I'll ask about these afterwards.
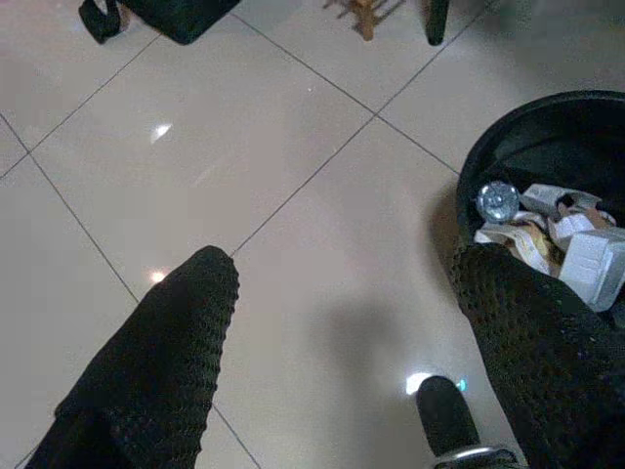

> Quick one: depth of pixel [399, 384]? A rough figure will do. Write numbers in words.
Sixty centimetres.
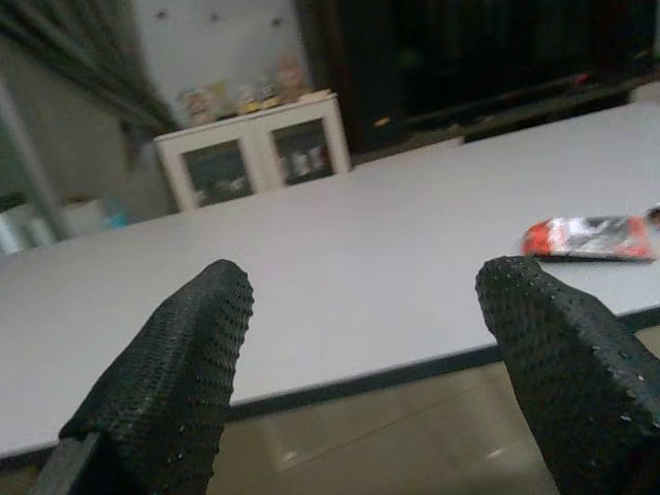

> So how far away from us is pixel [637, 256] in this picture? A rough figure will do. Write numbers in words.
Thirty-four centimetres.
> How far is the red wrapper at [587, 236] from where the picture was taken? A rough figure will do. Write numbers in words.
Thirty-seven centimetres.
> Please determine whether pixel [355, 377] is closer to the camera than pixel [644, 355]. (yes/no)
No.
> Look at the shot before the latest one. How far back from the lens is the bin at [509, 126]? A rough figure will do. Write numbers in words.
Forty-two centimetres.
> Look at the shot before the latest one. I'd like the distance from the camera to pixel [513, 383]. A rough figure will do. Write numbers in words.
Eight centimetres.
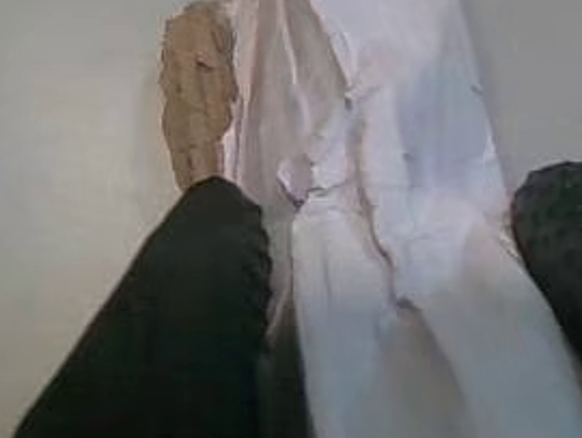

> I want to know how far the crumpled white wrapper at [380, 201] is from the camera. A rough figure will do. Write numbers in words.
Nine centimetres.
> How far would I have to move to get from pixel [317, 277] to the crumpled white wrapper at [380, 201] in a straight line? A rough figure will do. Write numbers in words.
One centimetre.
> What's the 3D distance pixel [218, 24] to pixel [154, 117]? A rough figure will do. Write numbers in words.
Two centimetres.
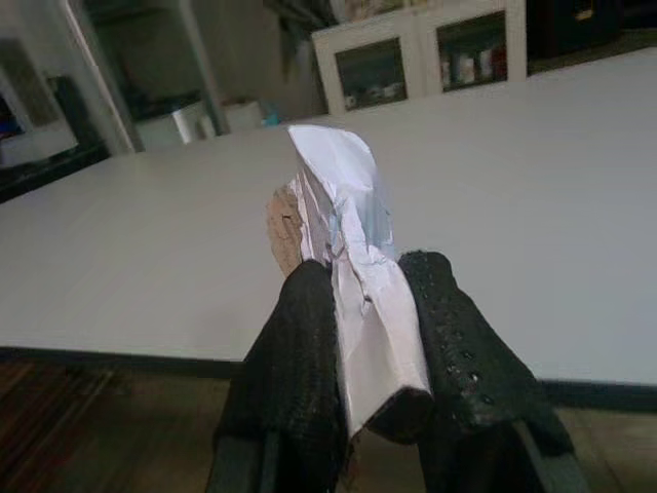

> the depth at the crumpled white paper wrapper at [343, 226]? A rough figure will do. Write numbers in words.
Nine centimetres.
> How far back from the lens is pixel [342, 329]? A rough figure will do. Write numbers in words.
Seven centimetres.
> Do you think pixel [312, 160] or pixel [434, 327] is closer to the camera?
Pixel [434, 327].
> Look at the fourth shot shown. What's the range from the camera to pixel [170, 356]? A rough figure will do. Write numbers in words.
Twenty-six centimetres.
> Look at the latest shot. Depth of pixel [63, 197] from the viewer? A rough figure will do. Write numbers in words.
Seventy-two centimetres.
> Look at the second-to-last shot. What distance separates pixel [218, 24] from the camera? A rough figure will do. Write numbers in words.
Thirteen centimetres.
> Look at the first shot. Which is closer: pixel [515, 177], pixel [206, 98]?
Pixel [515, 177].
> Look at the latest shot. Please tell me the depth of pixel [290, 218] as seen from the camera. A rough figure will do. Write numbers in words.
Twelve centimetres.
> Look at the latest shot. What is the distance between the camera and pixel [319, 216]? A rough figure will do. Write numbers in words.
Eleven centimetres.
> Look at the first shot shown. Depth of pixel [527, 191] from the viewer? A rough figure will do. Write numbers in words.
Fifty-three centimetres.
